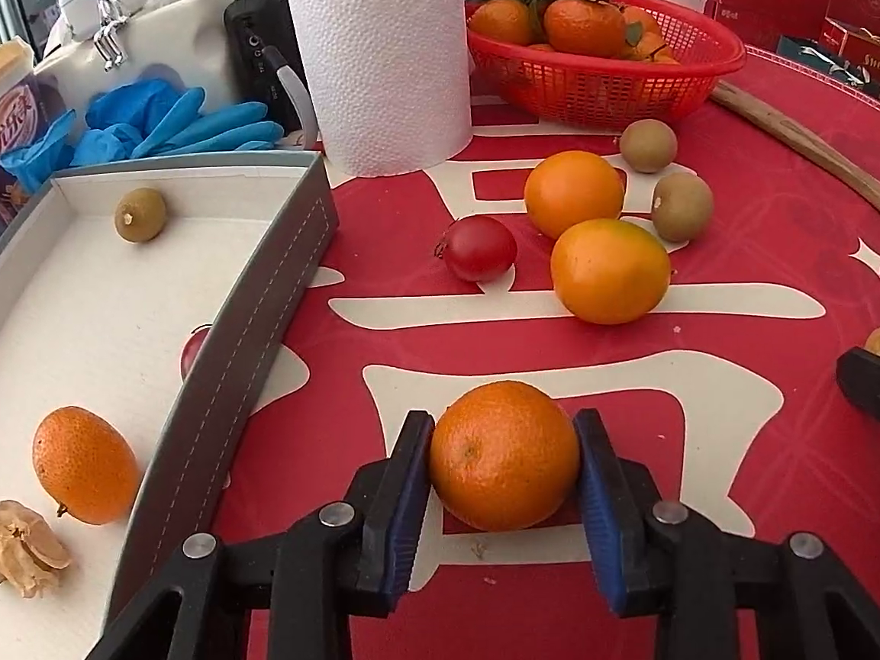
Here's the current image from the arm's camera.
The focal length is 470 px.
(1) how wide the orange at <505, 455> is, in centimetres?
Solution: 3.4
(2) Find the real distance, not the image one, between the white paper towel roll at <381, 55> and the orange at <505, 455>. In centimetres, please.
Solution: 15.5
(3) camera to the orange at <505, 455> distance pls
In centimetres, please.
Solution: 9.5
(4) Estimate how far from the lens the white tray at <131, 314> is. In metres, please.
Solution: 0.152
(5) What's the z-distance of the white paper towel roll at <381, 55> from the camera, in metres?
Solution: 0.163
